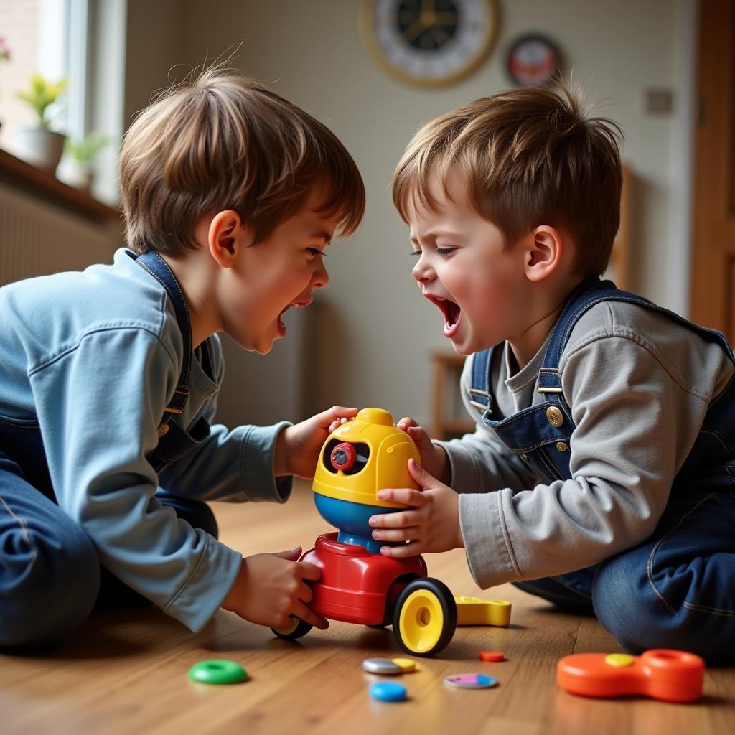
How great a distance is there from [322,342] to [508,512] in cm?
324

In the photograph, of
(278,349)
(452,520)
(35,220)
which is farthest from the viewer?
(278,349)

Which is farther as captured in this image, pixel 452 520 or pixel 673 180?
pixel 673 180

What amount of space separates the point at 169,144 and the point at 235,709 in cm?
68

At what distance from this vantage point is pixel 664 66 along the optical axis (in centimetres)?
400

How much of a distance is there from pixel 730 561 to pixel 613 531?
13 cm

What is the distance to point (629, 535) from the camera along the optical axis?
3.33 feet

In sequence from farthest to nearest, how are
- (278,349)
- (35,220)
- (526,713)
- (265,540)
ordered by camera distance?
(278,349) > (35,220) > (265,540) > (526,713)

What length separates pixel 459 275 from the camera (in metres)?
1.19

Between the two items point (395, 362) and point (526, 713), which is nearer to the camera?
point (526, 713)

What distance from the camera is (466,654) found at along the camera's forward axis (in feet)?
3.31

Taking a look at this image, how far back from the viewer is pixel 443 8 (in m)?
4.06

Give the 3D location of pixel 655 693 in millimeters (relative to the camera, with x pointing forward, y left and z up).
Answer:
(851, -266, -302)

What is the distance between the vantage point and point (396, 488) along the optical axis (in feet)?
3.33

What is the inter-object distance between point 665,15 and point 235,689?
3.91 m

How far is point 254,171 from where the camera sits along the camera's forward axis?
44.1 inches

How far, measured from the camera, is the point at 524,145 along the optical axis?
3.91ft

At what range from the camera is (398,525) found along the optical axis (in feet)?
3.28

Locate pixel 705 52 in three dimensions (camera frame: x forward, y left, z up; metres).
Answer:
(3.98, -1.46, 1.36)

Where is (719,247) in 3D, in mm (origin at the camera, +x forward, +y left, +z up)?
(3998, -1530, 523)

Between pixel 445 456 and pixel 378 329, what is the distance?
2.91 metres

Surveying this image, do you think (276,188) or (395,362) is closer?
(276,188)

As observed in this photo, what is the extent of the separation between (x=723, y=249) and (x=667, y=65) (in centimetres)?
84
